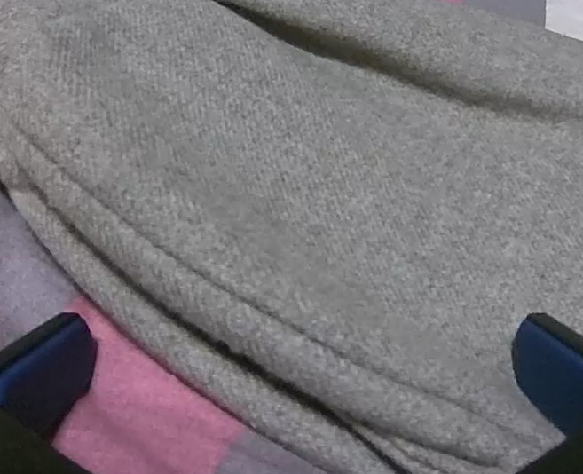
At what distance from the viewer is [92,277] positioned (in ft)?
0.453

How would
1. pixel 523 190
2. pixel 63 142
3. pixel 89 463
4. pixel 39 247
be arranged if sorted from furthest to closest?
pixel 523 190
pixel 39 247
pixel 63 142
pixel 89 463

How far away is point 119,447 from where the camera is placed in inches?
4.57

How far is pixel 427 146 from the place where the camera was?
0.179 meters

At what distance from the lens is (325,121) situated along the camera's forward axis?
0.570 ft

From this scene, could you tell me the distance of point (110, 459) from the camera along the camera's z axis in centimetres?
11.4

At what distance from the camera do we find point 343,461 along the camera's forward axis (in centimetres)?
11.9

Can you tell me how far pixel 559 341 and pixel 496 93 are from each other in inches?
4.05

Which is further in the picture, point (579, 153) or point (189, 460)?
point (579, 153)

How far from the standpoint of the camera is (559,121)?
0.200 metres

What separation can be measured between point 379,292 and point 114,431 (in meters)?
0.062

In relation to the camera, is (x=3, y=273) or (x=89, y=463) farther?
(x=3, y=273)

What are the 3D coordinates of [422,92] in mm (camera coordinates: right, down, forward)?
(41, -44, 197)

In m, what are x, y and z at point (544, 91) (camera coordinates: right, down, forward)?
(0.082, -0.046, 0.198)

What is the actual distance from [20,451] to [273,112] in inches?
4.57

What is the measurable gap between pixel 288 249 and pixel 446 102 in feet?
0.289

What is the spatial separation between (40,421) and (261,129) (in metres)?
0.089

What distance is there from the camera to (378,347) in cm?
12.4

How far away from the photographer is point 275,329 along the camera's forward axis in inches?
4.82

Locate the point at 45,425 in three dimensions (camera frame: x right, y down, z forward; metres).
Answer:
(-0.045, 0.036, 0.113)

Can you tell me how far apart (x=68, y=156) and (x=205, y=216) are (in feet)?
0.105

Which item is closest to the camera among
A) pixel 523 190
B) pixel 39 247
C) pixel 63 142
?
pixel 63 142

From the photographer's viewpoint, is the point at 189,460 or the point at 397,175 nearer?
the point at 189,460
